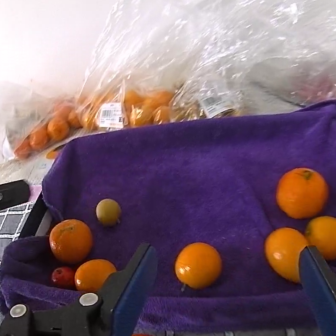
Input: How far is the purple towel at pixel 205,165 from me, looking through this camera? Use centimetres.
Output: 27.2
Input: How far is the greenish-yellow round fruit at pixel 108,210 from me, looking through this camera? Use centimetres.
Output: 23.8
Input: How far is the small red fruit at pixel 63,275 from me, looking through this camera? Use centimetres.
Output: 18.9
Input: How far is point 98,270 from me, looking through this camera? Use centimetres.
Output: 18.0
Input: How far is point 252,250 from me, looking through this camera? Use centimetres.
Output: 18.6
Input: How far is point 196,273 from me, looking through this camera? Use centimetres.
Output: 16.3
